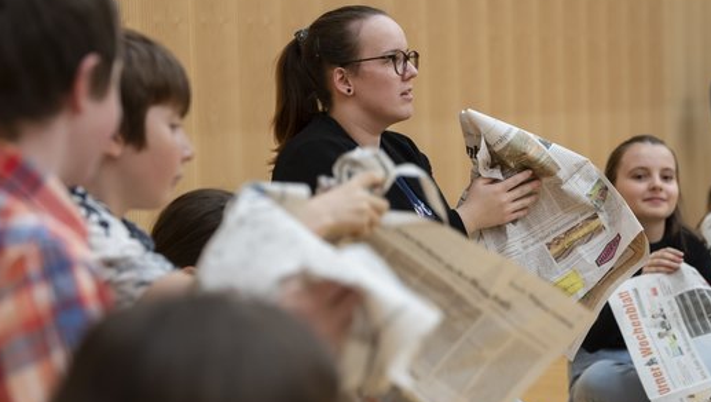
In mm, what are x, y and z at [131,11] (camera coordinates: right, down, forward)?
(-826, -697, 8752)

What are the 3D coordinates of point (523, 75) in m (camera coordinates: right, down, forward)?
(0.91, -0.68, 12.85)

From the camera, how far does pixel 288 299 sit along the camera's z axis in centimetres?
258

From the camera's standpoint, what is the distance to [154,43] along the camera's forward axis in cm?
341

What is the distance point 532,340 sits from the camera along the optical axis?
10.4 feet

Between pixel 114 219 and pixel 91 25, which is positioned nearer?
pixel 91 25

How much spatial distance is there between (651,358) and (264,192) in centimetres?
406

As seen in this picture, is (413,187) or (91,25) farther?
(413,187)

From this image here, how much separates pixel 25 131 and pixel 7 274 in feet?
0.79

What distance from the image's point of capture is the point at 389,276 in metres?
2.63

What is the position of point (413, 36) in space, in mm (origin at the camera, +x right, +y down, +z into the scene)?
(276, -786, 11330)

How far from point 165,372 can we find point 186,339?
1.7 inches

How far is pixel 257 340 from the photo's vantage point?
72.8 inches

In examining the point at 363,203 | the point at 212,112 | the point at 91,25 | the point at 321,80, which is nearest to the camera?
the point at 91,25

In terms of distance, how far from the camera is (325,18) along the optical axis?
6053 millimetres

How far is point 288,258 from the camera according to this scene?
256 centimetres

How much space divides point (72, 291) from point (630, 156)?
17.3 feet

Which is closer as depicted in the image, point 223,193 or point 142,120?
point 142,120

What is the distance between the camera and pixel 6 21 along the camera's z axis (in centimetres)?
245

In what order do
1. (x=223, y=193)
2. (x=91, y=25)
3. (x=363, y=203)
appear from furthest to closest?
(x=223, y=193), (x=363, y=203), (x=91, y=25)

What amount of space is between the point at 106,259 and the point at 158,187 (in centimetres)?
30

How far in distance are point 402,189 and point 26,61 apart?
3059mm

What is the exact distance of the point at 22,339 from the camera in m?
2.31
